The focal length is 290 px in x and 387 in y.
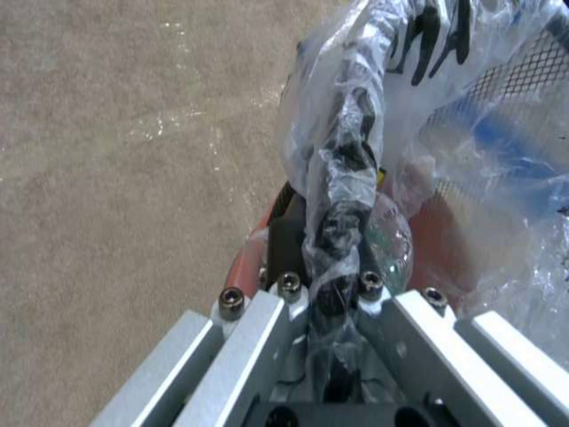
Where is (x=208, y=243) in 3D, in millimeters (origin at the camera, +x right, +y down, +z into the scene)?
(-133, 40, 503)

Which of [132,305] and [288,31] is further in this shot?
[288,31]

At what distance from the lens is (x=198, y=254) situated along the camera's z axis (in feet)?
1.612

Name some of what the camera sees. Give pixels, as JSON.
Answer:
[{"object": "trash bin", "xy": [249, 260]}]

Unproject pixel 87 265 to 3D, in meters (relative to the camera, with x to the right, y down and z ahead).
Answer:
(-0.292, 0.059, 0.425)

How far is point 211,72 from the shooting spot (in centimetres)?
62.6

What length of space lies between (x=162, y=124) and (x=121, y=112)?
0.070 m

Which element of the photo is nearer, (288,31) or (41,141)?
(41,141)

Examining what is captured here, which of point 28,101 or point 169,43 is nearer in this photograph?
point 28,101

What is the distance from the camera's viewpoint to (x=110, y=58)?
547 millimetres

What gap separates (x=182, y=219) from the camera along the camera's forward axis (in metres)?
0.499

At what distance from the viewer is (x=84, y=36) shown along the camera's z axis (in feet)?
1.776

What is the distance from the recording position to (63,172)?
453 millimetres

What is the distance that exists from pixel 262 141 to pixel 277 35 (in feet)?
0.857

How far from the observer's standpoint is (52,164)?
45.1 centimetres

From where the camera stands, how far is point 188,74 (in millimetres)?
603

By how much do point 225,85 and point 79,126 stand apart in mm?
277

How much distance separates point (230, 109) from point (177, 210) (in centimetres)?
20.8
